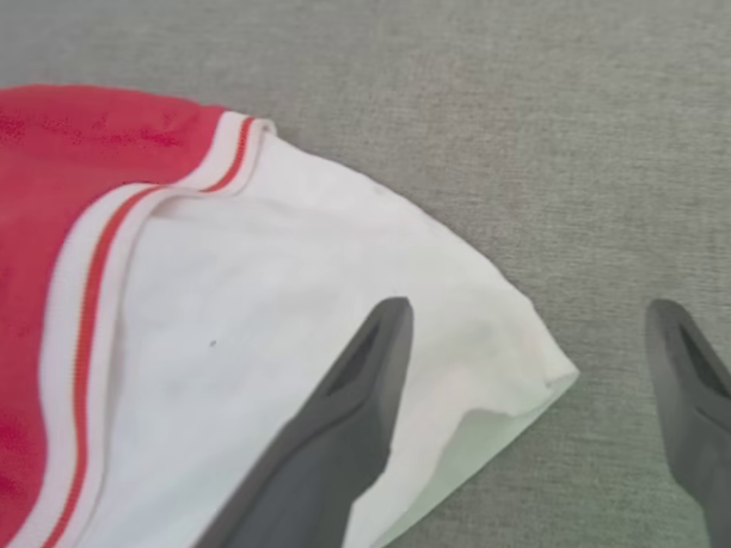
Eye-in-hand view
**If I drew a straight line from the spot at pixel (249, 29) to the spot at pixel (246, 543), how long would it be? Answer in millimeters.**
About 208 mm.

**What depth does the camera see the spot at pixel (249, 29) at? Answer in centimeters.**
Looks like 23.6 cm.

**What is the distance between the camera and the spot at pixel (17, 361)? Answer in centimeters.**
Roughly 17.0 cm.

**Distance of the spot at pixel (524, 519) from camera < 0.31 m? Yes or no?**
Yes

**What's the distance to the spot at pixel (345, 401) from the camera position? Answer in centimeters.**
8.6 cm or so.

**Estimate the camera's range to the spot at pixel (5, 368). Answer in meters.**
Depth: 0.170 m.

